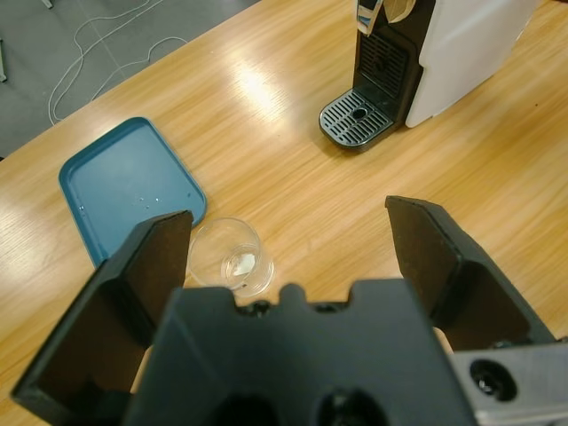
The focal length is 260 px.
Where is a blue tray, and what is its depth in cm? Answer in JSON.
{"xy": [127, 179], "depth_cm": 39.9}
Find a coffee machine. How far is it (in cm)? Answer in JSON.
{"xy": [419, 62], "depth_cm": 26.5}
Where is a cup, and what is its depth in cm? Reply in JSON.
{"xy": [227, 256], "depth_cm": 33.6}
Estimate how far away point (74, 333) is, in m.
0.061
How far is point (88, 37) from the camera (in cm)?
188.3
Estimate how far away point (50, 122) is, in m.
1.605
